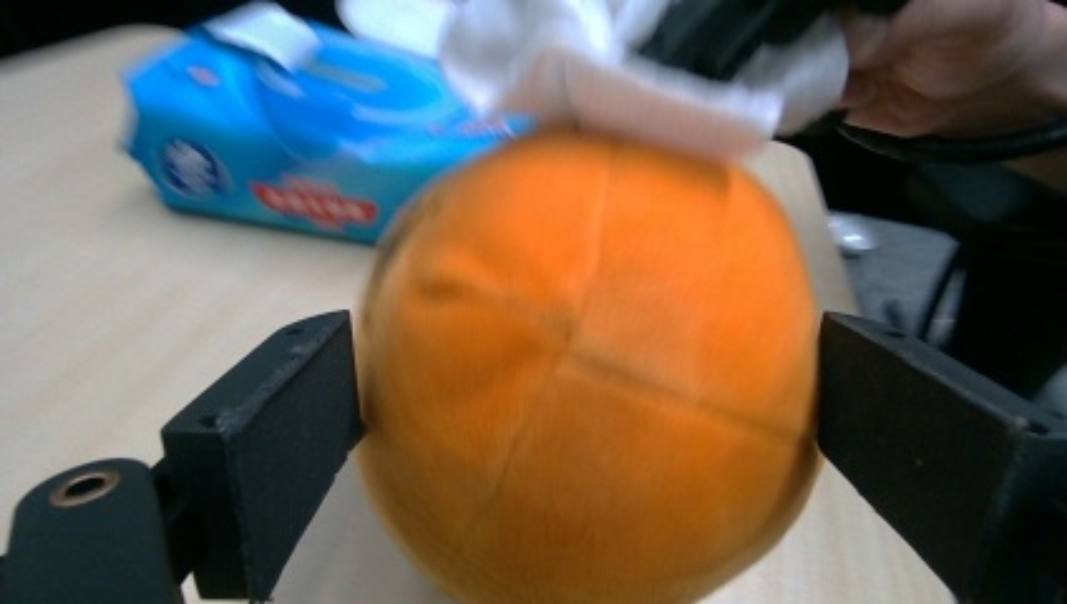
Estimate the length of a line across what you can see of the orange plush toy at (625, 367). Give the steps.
Real span: about 7.4 cm
Edge pixels: (358, 367), (814, 367)
Span in the image = 814 - 358 = 456 px
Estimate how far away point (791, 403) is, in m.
0.083
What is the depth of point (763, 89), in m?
0.121
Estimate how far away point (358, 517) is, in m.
0.173
